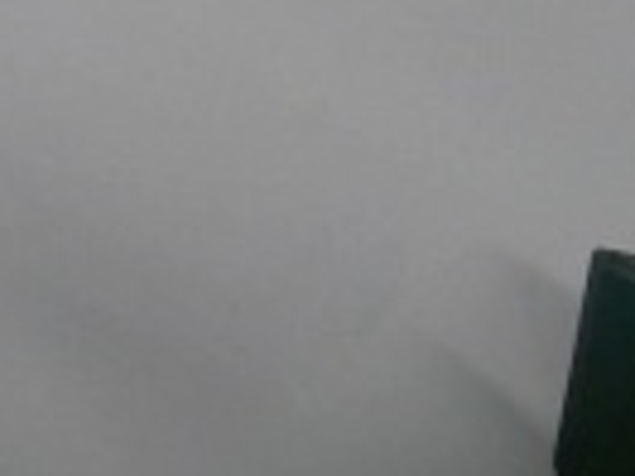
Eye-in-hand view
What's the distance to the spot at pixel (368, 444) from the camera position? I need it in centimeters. The camera is 10.8 centimeters from the spot at pixel (368, 444).
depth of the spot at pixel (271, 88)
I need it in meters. About 0.126 meters from the camera.
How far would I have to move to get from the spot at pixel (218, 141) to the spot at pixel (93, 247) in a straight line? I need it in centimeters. They're about 2.0 centimeters apart.
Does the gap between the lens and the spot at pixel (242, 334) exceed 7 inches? No.
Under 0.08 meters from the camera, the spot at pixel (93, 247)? No.
